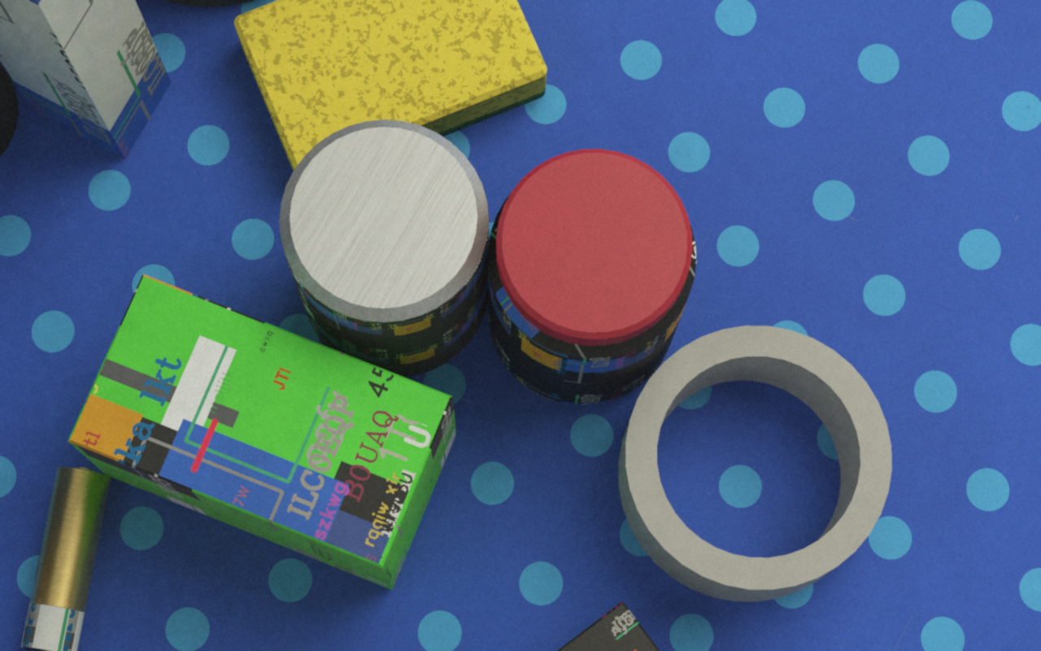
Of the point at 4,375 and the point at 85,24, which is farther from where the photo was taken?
the point at 4,375

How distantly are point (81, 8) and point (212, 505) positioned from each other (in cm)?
18.6

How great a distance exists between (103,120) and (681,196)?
0.231 meters

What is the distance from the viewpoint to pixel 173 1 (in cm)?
90.7

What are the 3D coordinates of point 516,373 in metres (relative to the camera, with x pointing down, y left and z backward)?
(0.019, 0.001, -0.865)

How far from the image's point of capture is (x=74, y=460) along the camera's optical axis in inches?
34.37

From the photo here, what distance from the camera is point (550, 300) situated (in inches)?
30.22

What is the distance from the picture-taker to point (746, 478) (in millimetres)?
875

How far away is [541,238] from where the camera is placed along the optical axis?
77.2cm

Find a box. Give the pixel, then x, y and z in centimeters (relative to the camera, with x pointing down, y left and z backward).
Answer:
[266, 430], at (3.8, 9.1, -79.3)

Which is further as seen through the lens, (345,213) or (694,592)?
(694,592)

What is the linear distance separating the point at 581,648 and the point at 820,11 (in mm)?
286

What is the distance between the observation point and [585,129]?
2.968ft

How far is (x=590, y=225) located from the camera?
774 millimetres

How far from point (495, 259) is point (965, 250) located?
0.711ft

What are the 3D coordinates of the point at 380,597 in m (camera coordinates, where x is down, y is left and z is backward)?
(0.106, 0.054, -0.863)

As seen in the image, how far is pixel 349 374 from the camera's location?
0.798 metres
